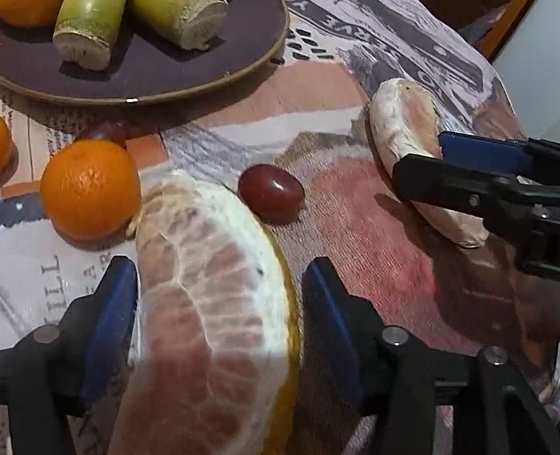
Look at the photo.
**Question:** Depth of the big pomelo wedge at x=213, y=336 from the viewer?
**Answer:** 9.6 centimetres.

**Question:** Which is further off, the dark plate at x=164, y=71 or the dark red grape at x=269, y=193?
**Answer:** The dark plate.

**Question:** Compute the norm of the vector from the dark red grape at x=269, y=193 to the dark plate at x=164, y=71.
**Answer:** 9.1 centimetres.

**Question:** What's the depth to the point at x=185, y=247?
**Answer:** 11.0 centimetres.

**Question:** Distance of the point at x=372, y=328 from camera < 16 centimetres? (Y/N)
**Answer:** Y.

**Question:** How far is the big pomelo wedge at x=213, y=336 located from the point at x=19, y=212?
**Answer:** 8.9 centimetres.

